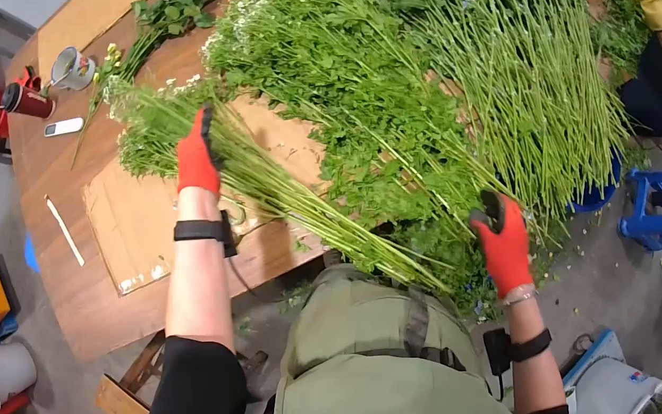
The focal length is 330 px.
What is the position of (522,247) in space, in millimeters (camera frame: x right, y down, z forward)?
(279, 55, 413)

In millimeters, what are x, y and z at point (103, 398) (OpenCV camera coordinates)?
(-754, 647, 755)

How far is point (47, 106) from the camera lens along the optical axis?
655 millimetres

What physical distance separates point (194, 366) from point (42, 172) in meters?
0.867

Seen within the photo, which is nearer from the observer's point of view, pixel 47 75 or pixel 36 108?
pixel 36 108

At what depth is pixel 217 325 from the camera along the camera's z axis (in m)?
0.363

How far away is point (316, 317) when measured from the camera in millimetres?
498

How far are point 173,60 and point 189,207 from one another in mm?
506

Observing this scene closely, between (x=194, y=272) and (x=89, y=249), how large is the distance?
0.528 m

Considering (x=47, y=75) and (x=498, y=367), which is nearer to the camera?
(x=498, y=367)

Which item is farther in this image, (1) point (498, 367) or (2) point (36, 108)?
(2) point (36, 108)

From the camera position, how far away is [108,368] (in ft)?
4.413

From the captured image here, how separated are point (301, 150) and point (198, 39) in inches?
15.84

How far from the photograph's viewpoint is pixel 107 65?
644 mm

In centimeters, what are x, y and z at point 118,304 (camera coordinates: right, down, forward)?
(-51.8, 23.8, 65.2)

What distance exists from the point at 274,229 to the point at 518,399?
532mm

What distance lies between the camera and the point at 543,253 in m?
1.273

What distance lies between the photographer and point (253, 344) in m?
1.379

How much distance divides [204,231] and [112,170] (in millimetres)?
465

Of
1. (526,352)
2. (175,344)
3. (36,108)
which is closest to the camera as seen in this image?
(175,344)

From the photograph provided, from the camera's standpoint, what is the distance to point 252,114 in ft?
2.087

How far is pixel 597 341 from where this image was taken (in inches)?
44.08

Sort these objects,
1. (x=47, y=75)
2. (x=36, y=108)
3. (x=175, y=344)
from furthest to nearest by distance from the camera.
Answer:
(x=47, y=75) > (x=36, y=108) > (x=175, y=344)
